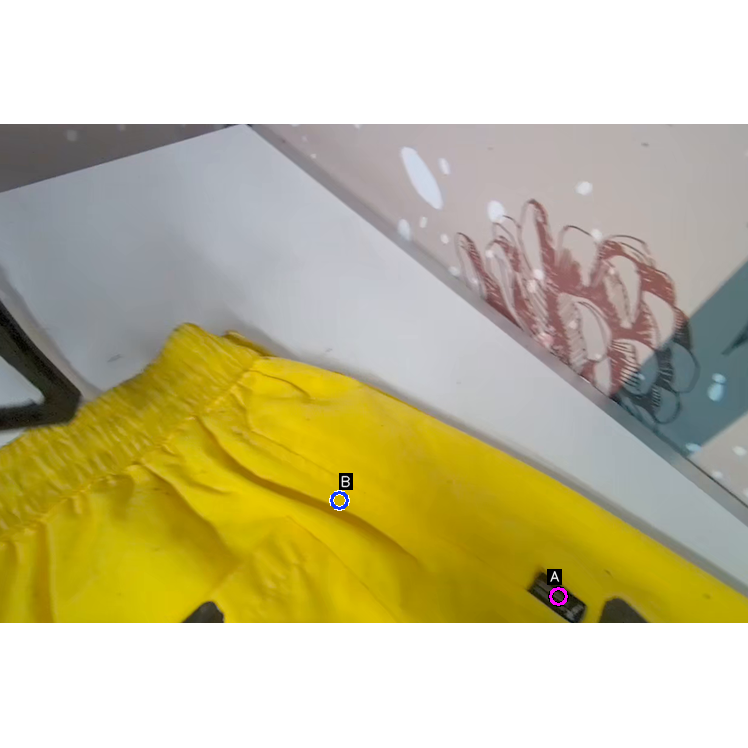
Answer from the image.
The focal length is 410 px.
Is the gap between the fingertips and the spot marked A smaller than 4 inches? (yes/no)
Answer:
no
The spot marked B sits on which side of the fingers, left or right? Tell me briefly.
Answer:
Left, that's it.
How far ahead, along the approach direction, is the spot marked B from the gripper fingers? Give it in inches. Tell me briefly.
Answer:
5.4 inches along the approach axis.
